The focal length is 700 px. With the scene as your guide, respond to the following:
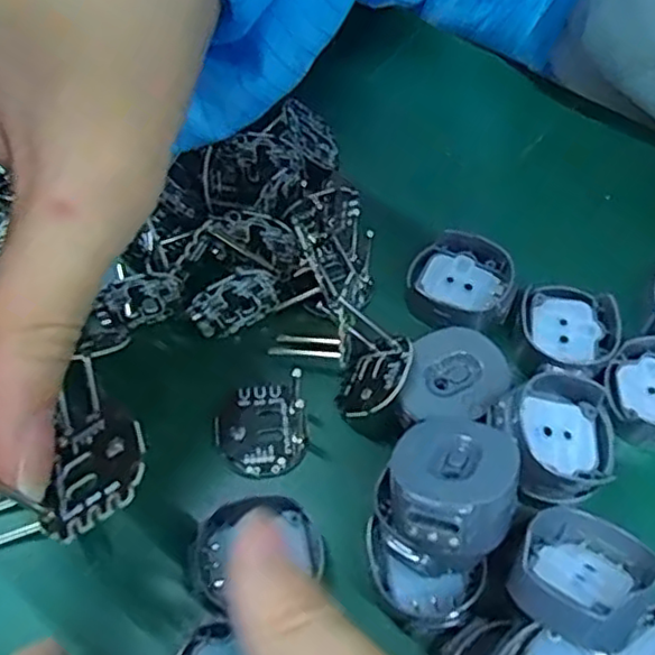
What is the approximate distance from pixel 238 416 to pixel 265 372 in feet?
0.066

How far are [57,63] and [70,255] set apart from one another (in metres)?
0.030

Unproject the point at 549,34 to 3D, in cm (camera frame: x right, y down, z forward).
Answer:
(7.0, -9.3, 22.1)

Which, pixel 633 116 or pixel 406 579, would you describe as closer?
pixel 406 579

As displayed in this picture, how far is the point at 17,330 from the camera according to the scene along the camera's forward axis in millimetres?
113

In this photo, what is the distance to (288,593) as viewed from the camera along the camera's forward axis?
0.119 m

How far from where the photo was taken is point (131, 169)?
11.8 centimetres

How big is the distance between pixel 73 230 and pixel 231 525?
0.078 metres

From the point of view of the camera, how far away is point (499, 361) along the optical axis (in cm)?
17.1

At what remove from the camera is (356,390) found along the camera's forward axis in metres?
0.178

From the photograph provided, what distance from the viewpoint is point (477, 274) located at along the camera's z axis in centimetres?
19.4

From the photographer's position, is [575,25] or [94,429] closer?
[94,429]

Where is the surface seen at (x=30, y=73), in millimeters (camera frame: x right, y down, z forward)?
(-46, -39, 108)

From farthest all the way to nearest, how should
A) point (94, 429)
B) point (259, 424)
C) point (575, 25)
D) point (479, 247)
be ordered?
point (575, 25), point (479, 247), point (259, 424), point (94, 429)

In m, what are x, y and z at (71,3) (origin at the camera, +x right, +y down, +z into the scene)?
(-0.040, -0.051, 0.110)

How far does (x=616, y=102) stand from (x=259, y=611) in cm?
20.4

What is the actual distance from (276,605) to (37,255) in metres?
0.071

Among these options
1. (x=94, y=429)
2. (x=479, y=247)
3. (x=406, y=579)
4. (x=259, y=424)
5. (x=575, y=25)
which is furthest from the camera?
(x=575, y=25)

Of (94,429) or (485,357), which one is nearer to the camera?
(94,429)

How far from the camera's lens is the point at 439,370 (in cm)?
17.2

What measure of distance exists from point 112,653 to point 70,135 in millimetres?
115

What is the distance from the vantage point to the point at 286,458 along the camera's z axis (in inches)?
6.80

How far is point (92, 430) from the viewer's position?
0.132m
